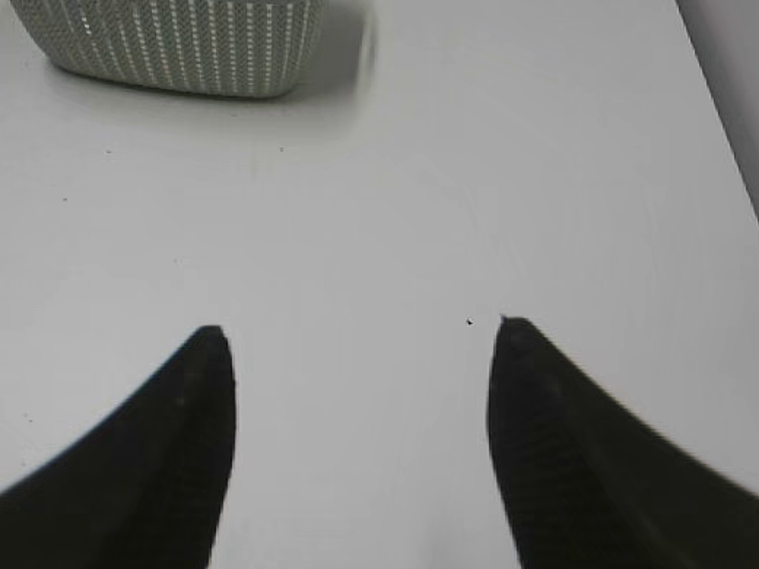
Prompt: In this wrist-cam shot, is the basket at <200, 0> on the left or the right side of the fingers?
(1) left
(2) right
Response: (1) left

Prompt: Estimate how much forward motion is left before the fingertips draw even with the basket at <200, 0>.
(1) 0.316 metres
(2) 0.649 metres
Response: (1) 0.316 metres

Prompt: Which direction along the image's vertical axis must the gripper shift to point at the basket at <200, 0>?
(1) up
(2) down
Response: (1) up

